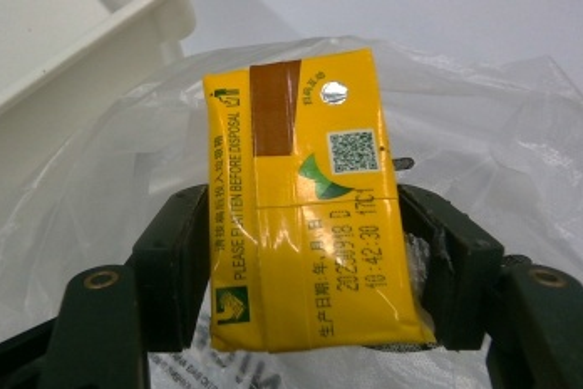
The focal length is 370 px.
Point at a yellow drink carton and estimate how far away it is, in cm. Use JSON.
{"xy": [307, 202], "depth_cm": 7.3}
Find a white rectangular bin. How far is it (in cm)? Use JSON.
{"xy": [34, 76], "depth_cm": 12.6}
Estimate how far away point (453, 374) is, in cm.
15.6
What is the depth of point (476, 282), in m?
0.072
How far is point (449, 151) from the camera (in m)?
0.176
